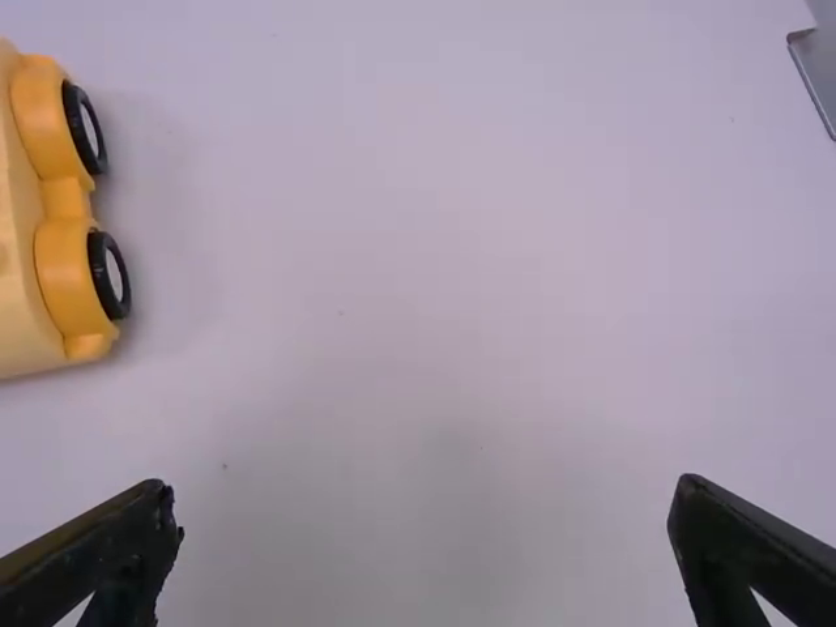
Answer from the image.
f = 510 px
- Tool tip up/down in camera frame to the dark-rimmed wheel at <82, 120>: Up
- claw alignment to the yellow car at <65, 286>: 91 millimetres to the left, then 24 millimetres up
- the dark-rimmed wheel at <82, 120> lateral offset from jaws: 98 millimetres to the left
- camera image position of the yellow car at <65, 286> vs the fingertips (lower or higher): Higher
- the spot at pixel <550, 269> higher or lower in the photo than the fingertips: Higher
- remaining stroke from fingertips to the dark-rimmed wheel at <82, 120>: 85 millimetres
